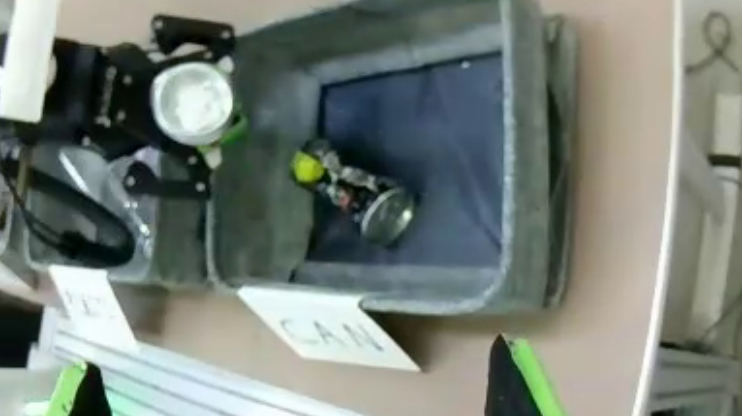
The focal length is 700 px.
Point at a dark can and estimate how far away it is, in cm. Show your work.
Location: (378, 202)
Opposite edges: (301, 151), (406, 229)
Apparent size = √((406 - 301)² + (229 - 151)²) = 131 px
Actual size ≈ 11.3 cm
Distance = focal length × actual size / apparent size = 700 × 11.3 / 131 = 60.4 cm
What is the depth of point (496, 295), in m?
0.401
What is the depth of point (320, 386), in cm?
59.6
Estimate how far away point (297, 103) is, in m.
0.651
